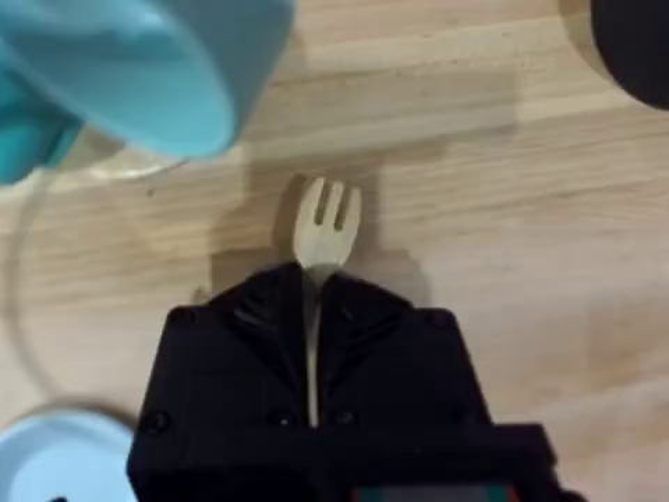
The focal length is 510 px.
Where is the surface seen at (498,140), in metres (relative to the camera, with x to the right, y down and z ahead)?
(0.075, -0.051, 0.238)

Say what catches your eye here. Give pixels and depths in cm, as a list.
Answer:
- wooden fork (322,229): 20.2 cm
- teal cup (106,70): 10.5 cm

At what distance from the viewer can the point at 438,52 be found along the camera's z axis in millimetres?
228

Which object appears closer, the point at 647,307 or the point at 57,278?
the point at 57,278

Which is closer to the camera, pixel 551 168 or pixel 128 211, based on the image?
pixel 128 211

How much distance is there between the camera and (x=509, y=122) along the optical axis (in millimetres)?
238

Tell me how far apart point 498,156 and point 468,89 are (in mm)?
33

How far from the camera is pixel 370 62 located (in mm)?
222

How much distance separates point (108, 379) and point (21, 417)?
37 millimetres

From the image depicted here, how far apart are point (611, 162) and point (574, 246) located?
0.044 m

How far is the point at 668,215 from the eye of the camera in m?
0.260

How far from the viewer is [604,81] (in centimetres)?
24.6

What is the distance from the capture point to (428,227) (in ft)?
0.767

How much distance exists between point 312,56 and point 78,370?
0.165 metres

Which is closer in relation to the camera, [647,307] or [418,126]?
[418,126]

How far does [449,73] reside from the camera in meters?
0.230

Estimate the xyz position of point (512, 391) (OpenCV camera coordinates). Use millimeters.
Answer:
(85, 67, 250)

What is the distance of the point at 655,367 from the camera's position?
0.871ft
